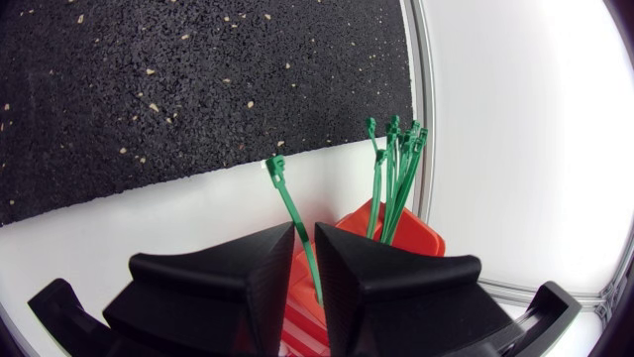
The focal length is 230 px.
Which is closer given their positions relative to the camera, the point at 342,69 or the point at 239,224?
the point at 239,224

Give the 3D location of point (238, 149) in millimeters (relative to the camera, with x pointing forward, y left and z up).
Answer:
(143, 45, 12)

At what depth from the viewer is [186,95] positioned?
0.367ft

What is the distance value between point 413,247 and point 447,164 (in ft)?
1.153

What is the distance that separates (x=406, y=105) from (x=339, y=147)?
19.4 cm

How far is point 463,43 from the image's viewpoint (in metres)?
0.361

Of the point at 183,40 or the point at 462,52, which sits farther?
the point at 462,52

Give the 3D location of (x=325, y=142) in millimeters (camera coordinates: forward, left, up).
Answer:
(205, -16, 23)

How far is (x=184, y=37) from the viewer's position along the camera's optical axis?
10.3 centimetres

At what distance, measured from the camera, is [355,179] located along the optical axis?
10.72 inches

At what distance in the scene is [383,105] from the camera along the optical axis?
0.935 ft

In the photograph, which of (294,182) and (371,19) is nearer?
(294,182)

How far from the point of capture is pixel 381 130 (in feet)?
0.941

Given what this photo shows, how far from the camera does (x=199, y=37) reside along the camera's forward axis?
0.109 metres

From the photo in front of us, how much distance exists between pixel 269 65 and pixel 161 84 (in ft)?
0.259

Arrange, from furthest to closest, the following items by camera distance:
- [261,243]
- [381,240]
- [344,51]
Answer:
[344,51] → [381,240] → [261,243]

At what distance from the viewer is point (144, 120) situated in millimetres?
96

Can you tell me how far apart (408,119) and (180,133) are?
0.355 metres

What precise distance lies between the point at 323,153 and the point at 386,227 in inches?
3.69

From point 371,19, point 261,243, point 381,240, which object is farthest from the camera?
point 371,19

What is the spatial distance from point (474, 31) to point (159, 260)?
598 mm

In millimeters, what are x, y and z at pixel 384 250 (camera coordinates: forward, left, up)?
(59, -22, -24)

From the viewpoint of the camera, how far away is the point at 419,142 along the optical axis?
0.178 metres
